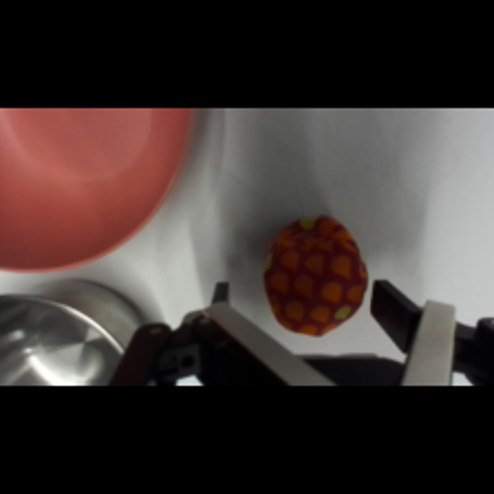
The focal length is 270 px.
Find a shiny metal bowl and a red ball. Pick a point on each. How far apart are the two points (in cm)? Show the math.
Shiny metal bowl: pixel (56, 336), depth ≈ 20.9 cm
Red ball: pixel (316, 274), depth ≈ 13.2 cm
Difference in the image plane ≈ 19.2 cm
Depth difference = 20.9 - 13.2 = 7.7 cm
Straight-line distance = √(difference in the image plane² + depth difference²) = √(19.2² + 7.7²) = 20.7 cm
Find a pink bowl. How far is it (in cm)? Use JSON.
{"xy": [78, 181], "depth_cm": 17.3}
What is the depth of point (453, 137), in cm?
16.3
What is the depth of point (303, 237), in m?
0.147
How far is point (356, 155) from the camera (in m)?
0.168
